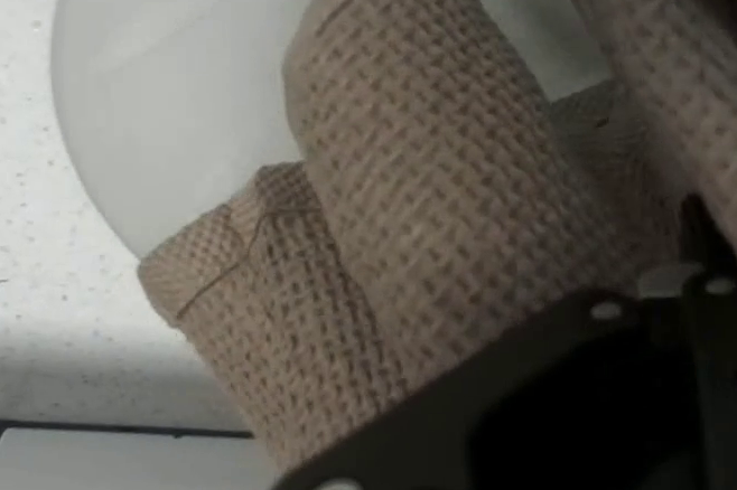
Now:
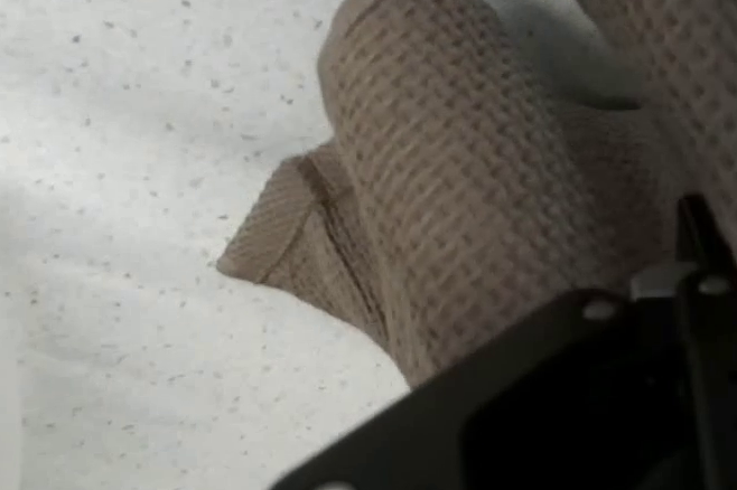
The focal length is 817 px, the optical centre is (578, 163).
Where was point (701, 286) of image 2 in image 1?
on the gripper
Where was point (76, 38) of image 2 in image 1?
out of view
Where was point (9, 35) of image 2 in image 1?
out of view
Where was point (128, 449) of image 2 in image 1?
out of view
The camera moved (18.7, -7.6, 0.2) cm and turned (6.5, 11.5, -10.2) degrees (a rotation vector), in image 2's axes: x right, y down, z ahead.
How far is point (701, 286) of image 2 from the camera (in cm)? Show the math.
In image 1: it moves with the camera, so can't triangulate
Depth ≈ 12.2 cm
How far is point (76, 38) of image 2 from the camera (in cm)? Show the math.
In image 1: out of view, so can't triangulate
Depth ≈ 24.1 cm
